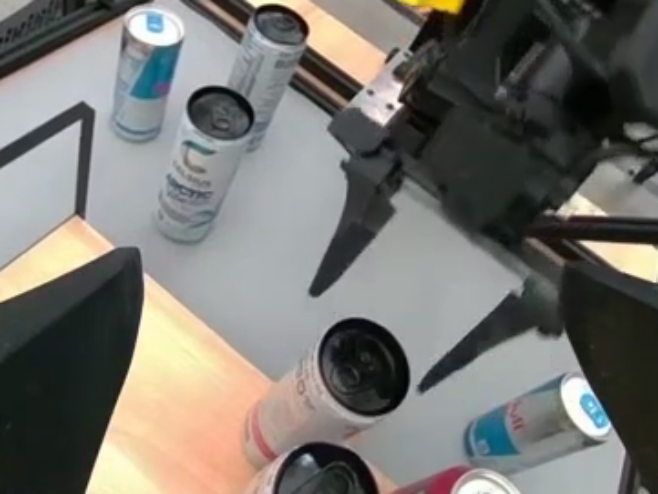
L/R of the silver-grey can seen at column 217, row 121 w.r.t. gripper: left
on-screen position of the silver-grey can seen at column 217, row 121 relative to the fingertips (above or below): above
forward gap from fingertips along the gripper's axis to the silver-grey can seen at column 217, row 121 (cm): 34.2
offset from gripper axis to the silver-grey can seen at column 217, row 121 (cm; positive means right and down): -6.9, 5.7
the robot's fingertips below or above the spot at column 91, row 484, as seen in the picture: above
